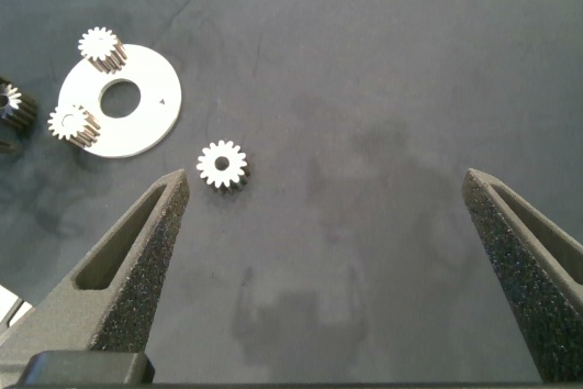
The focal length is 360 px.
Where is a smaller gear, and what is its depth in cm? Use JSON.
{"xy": [74, 126], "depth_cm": 36.3}
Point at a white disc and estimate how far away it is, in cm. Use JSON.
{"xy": [130, 134], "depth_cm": 39.0}
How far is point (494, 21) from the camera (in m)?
0.429
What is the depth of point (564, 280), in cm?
7.8
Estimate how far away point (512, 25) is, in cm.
42.7
